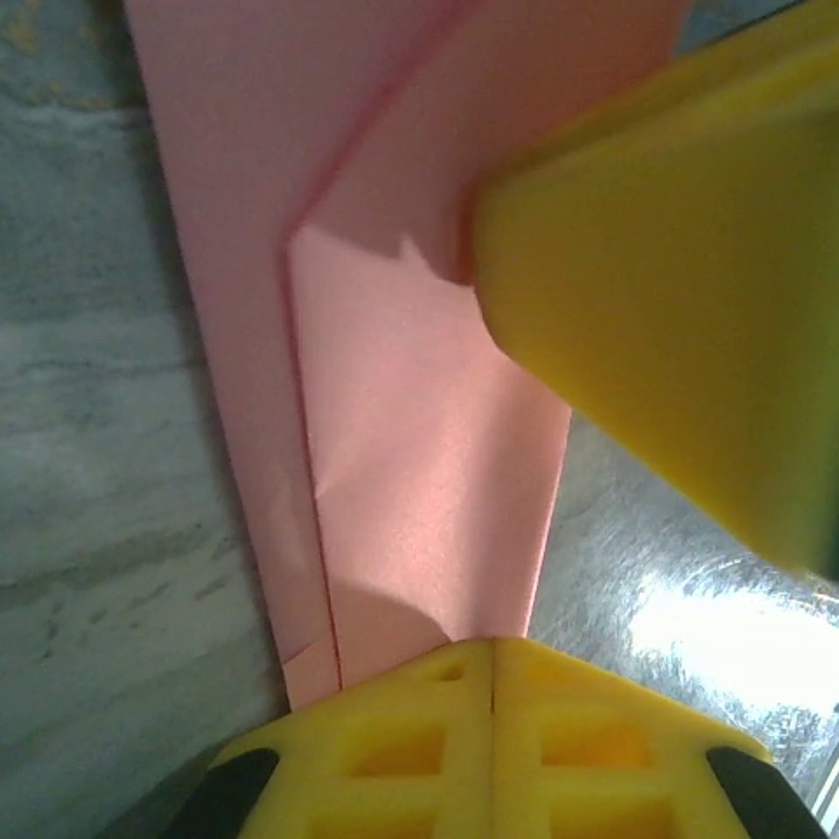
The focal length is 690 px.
the creased salmon paper plane observed depth (mm): 62
L/R of the creased salmon paper plane w.r.t. gripper: left
Gripper-view vertical move to the creased salmon paper plane: up
